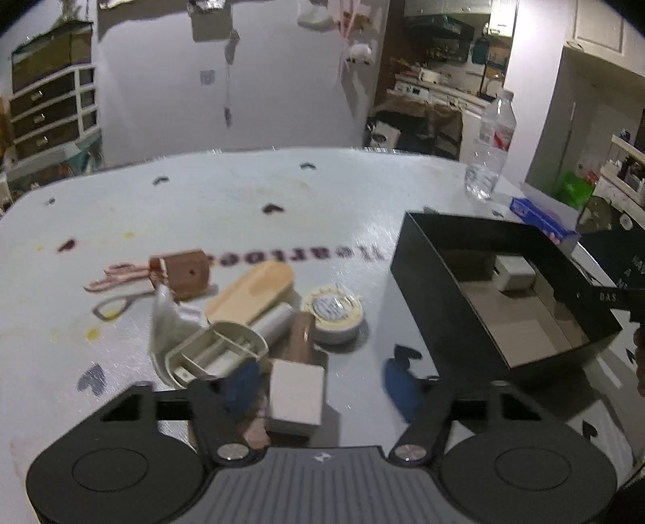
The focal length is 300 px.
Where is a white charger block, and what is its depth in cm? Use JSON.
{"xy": [296, 386], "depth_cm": 16.2}
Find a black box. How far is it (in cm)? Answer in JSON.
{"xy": [549, 328], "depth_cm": 26.0}
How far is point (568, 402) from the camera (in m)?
0.195
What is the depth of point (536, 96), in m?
1.099
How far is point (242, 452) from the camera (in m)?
0.061
